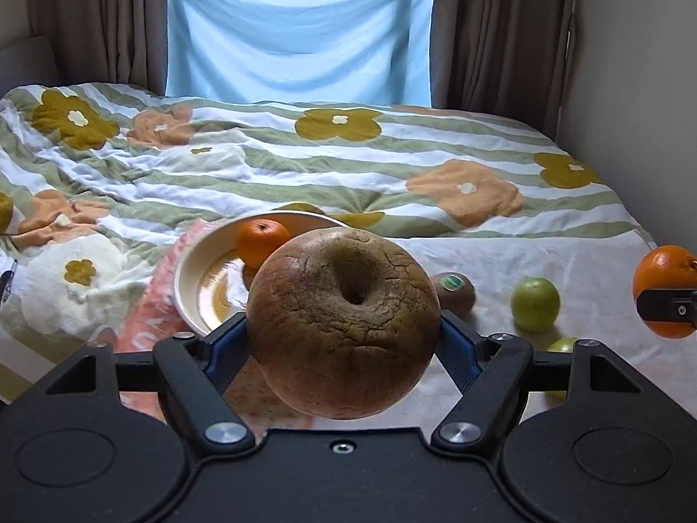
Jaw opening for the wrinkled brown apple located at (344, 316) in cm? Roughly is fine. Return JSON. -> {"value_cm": 6}
